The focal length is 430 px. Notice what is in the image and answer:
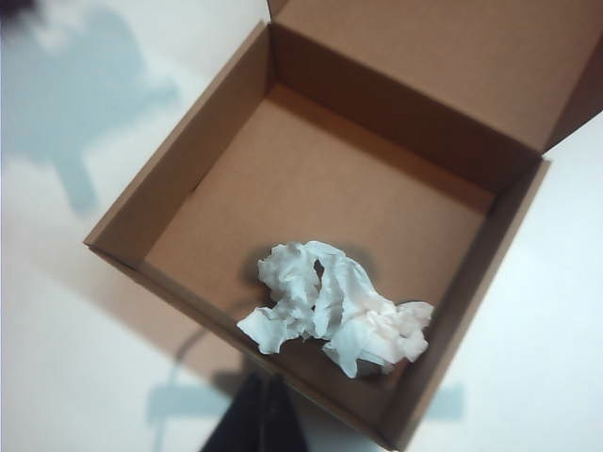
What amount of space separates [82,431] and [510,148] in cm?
32.0

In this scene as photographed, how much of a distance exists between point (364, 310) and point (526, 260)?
124 millimetres

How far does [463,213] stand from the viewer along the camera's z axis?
11.96 inches

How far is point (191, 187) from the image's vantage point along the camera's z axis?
1.025 feet

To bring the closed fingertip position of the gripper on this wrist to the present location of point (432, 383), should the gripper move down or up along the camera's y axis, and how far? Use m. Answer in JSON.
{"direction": "down", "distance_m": 0.042}

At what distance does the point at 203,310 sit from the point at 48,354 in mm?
108

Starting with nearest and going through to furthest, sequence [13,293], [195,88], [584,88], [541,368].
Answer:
[584,88], [541,368], [13,293], [195,88]

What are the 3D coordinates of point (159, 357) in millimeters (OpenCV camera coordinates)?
(-97, 87, 283)

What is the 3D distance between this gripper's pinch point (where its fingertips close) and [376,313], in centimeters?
17.0

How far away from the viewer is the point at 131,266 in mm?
292

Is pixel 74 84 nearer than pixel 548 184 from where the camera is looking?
No

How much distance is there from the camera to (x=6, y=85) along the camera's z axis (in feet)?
1.16

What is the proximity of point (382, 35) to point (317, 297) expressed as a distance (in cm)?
17.5

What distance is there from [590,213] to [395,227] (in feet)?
0.45

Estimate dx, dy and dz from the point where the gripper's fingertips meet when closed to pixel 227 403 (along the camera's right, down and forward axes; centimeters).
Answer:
(-4.1, 7.6, 17.7)

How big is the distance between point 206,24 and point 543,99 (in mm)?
267

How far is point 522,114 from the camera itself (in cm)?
26.0

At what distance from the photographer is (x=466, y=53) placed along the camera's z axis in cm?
27.5

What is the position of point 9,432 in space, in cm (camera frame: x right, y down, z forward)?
(-19.0, 13.3, 27.2)

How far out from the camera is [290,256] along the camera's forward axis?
0.26 meters

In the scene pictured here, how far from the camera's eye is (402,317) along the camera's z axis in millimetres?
257

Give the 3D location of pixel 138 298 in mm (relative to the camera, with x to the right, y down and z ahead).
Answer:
(-116, 51, 296)

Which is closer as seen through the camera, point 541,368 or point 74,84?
point 541,368

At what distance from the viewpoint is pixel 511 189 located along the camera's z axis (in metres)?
0.28

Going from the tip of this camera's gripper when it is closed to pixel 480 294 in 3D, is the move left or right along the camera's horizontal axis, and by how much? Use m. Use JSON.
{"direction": "right", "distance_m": 0.101}

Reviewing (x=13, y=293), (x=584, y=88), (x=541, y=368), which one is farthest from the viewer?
(x=13, y=293)
